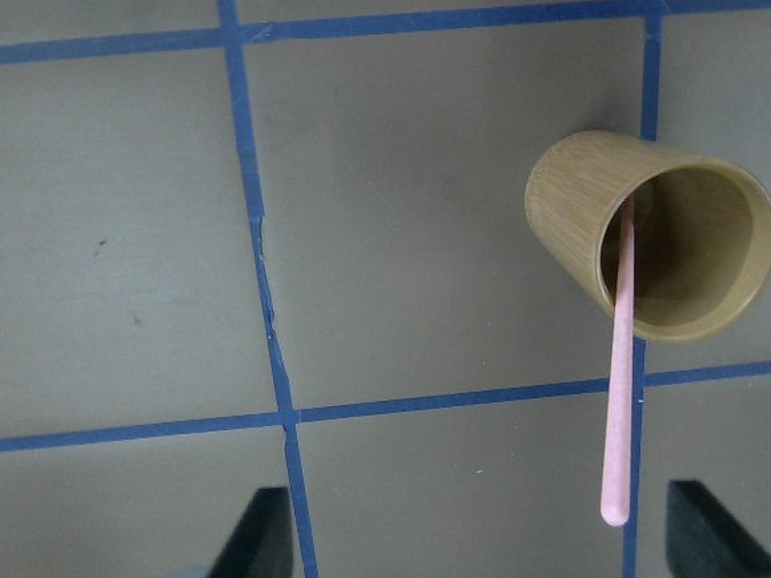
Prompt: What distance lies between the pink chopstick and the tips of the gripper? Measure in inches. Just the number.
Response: 3.0

